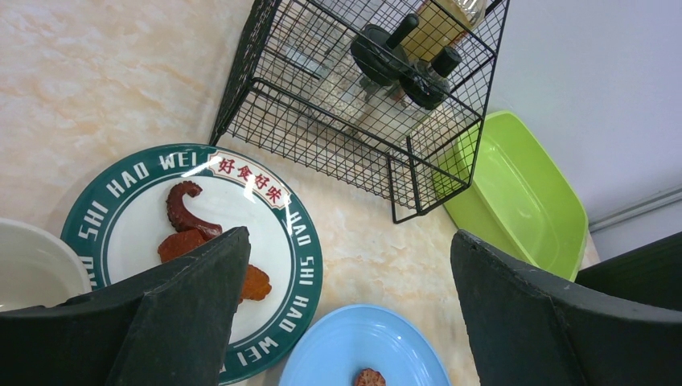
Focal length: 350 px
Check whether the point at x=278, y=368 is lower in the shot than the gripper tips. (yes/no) Yes.
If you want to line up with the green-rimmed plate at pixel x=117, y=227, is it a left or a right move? Left.
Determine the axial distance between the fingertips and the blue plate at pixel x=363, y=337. 2.8 centimetres.
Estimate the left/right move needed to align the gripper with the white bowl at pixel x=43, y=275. Left 16.5 centimetres.
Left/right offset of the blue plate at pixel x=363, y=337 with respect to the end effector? Right 1.6 centimetres.
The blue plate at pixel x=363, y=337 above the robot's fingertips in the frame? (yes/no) No.
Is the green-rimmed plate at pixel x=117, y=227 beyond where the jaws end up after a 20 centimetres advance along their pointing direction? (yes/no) No.
